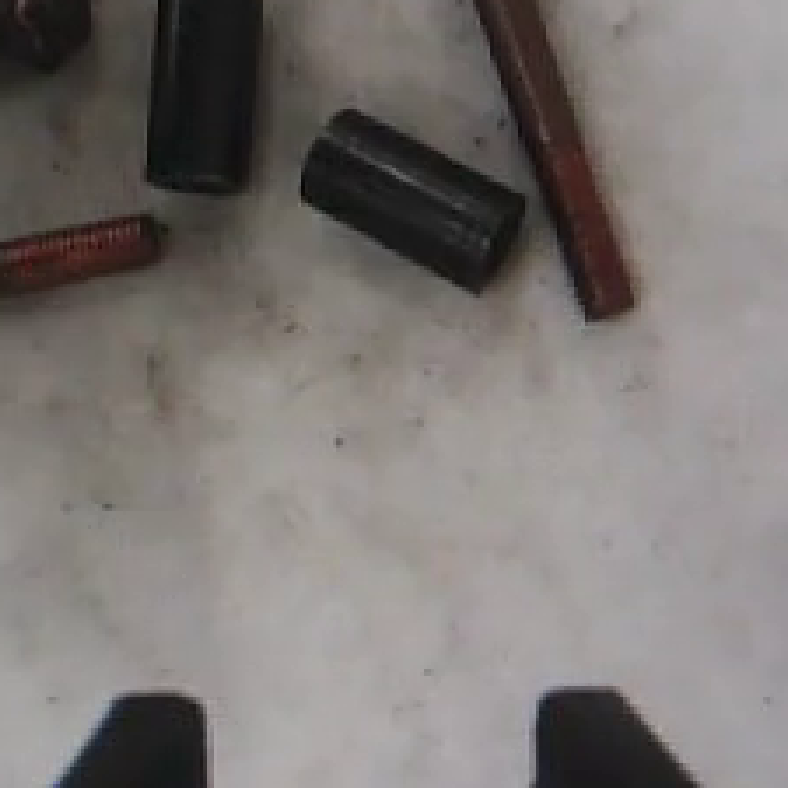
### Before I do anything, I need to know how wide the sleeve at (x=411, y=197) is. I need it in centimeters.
1.7 centimeters.

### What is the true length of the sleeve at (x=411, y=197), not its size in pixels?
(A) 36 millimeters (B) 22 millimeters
A

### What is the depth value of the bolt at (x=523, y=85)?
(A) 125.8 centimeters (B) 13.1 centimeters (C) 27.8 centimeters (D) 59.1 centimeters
C

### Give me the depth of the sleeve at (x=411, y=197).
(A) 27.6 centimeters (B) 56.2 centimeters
A

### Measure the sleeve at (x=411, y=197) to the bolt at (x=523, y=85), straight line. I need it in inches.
1.0 inches.

